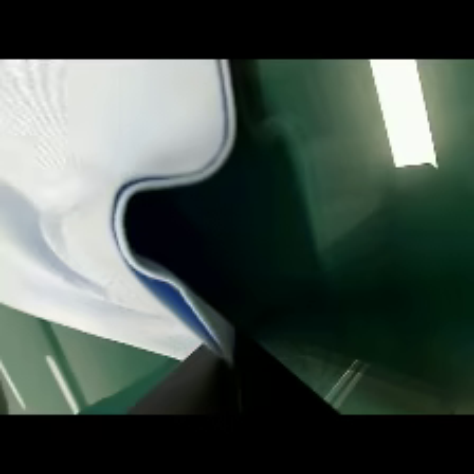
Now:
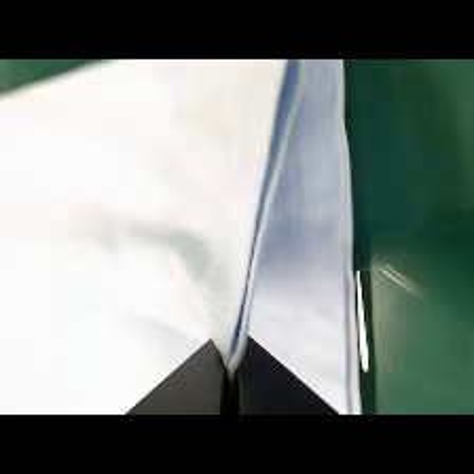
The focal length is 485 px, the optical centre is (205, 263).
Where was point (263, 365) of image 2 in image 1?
on the gripper
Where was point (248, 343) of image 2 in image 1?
on the gripper
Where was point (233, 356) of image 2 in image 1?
moved
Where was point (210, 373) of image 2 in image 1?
on the gripper
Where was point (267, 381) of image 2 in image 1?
on the gripper
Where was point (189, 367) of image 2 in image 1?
on the gripper
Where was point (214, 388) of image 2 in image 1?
on the gripper
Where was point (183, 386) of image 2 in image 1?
on the gripper
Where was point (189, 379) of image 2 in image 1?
on the gripper
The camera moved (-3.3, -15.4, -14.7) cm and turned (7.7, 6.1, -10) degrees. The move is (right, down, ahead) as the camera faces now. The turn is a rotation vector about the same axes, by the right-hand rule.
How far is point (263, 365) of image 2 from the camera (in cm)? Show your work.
Match in image 1: it moves with the camera, so can't triangulate
Depth by eye ≈ 13.1 cm
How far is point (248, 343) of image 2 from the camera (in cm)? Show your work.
Match in image 1: it moves with the camera, so can't triangulate
Depth by eye ≈ 14.8 cm
